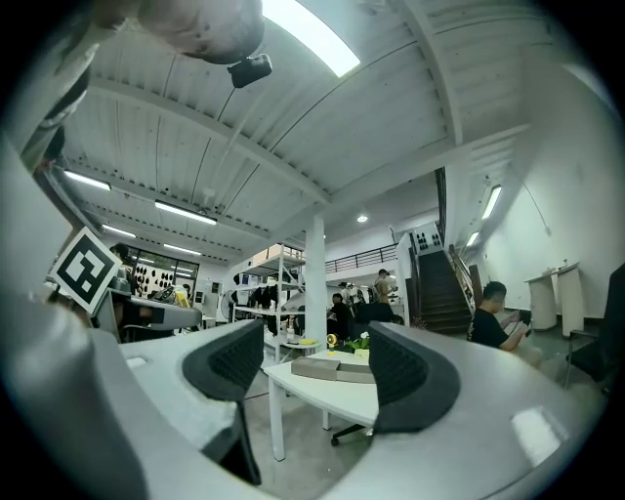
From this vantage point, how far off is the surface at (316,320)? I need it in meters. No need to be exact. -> 2.0 m
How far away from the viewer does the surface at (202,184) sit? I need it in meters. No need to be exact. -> 2.0 m
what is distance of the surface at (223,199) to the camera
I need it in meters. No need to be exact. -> 2.4 m
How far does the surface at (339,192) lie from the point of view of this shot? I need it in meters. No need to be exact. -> 2.3 m
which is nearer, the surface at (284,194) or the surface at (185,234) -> the surface at (284,194)
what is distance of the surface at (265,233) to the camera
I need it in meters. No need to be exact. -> 3.6 m
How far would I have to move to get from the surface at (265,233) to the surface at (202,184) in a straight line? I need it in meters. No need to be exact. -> 1.8 m
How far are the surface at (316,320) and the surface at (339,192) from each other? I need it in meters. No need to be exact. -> 2.0 m
